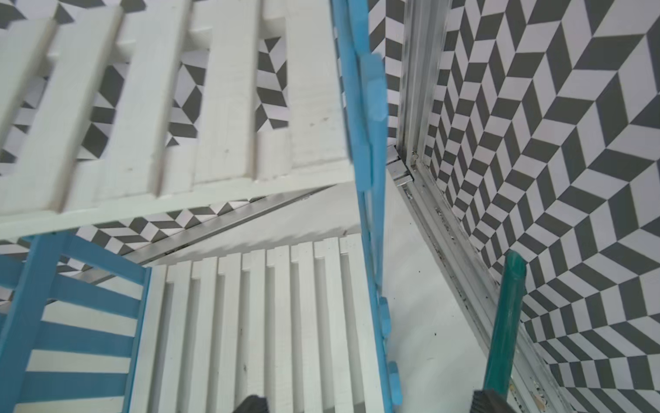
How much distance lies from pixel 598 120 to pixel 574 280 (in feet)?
0.461

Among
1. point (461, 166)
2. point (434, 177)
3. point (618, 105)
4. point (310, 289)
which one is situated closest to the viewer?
point (618, 105)

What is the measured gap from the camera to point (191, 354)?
12.39 inches

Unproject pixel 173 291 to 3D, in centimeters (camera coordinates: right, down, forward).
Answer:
(-18.4, 9.5, 33.9)

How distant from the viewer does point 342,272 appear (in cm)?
34.6

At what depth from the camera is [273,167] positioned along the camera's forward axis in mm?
106

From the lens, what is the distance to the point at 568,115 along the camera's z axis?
0.732ft

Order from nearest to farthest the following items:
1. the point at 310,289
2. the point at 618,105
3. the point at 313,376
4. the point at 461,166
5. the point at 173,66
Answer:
the point at 173,66, the point at 618,105, the point at 313,376, the point at 310,289, the point at 461,166

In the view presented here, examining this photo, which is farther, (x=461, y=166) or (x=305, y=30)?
(x=461, y=166)

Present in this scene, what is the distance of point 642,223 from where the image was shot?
19.2cm

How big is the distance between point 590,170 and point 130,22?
0.309 m

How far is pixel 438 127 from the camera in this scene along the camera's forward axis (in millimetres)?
409

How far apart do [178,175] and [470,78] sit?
0.320 m

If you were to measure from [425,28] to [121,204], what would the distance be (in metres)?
0.320

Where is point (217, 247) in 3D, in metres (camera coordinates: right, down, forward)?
(-0.160, 0.056, 0.418)

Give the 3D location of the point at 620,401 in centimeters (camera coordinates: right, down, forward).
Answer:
(26.7, 16.7, 24.7)

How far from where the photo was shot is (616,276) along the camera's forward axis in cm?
22.1

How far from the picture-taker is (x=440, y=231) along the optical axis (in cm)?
40.7

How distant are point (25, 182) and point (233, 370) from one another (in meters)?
0.251

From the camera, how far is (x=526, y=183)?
0.288 metres

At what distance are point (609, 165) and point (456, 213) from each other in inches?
9.05

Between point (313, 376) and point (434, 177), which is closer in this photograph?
point (313, 376)

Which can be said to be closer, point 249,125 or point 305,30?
point 249,125
